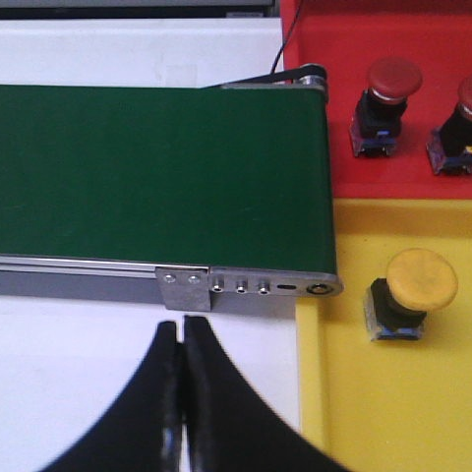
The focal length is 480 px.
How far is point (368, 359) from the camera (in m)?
0.33
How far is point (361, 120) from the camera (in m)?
0.39
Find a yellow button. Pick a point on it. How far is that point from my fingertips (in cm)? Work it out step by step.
Where the fingertips would meet: at (191, 357), depth ~ 11.7 cm
Yellow button: at (421, 277), depth ~ 27.6 cm
Forward = object depth - fingertip depth = 27.6 - 11.7 = 15.9 cm
Right of the fingertips ~ 13.4 cm
Down from the fingertips ~ -0.2 cm
Straight-line distance = sqrt(forward**2 + right**2 + down**2) = sqrt(15.9**2 + 13.4**2 + (-0.2)**2) = 20.8 cm
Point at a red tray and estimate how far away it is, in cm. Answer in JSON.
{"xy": [444, 36], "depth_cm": 47.7}
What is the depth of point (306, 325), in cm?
31.7
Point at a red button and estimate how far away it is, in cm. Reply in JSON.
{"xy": [394, 78], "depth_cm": 35.3}
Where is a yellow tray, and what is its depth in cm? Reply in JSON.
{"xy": [390, 405], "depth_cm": 31.3}
